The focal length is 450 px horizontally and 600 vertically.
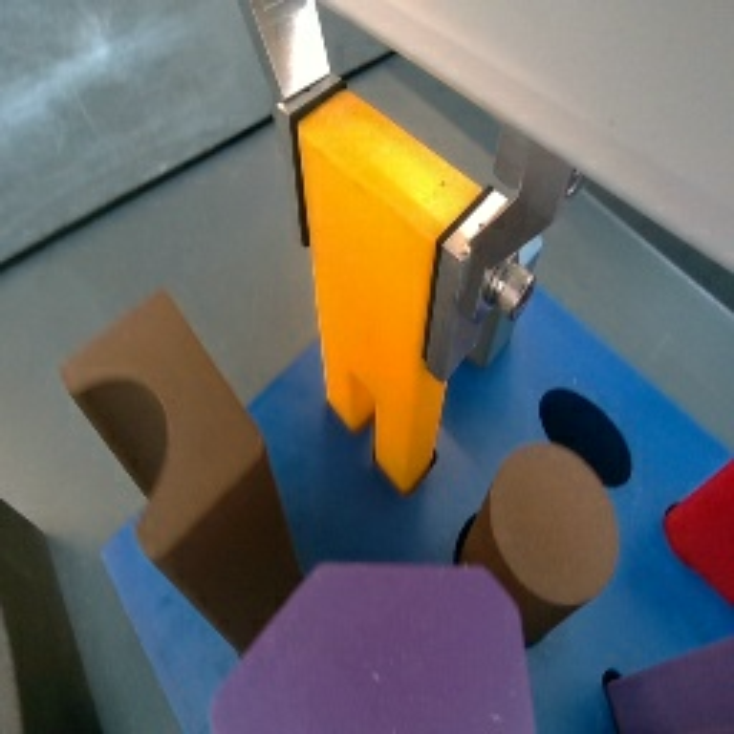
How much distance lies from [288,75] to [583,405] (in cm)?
18.0

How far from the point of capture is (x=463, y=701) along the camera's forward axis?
7.2 cm

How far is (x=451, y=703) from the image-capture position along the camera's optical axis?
71mm

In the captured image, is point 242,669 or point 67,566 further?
point 67,566

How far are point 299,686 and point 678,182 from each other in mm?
82

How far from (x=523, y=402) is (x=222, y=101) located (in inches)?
12.63

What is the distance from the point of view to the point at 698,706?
12.3 cm

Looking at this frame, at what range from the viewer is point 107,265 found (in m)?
0.33

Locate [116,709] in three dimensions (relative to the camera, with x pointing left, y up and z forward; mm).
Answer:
(113, -120, 207)

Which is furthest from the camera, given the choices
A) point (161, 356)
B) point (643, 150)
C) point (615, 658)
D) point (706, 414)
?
point (706, 414)

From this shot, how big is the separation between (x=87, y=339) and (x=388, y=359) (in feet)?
0.81

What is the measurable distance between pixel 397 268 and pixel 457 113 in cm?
34.3

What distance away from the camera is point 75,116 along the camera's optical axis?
341 mm

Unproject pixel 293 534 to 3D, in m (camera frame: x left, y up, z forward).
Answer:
(0.028, -0.054, 0.192)

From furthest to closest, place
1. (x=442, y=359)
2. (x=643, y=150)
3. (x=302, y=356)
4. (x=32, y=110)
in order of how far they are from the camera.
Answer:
(x=32, y=110) → (x=302, y=356) → (x=442, y=359) → (x=643, y=150)

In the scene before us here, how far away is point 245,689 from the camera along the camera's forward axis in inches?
2.91

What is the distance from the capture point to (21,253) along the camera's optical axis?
333mm

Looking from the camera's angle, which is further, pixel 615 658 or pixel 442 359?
pixel 615 658

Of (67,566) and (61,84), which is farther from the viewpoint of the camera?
(61,84)

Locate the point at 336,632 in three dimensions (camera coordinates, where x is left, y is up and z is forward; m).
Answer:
(0.004, -0.034, 0.076)

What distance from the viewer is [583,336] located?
0.772 feet

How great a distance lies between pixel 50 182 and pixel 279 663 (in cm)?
37.0

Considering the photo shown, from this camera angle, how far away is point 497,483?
0.15 m
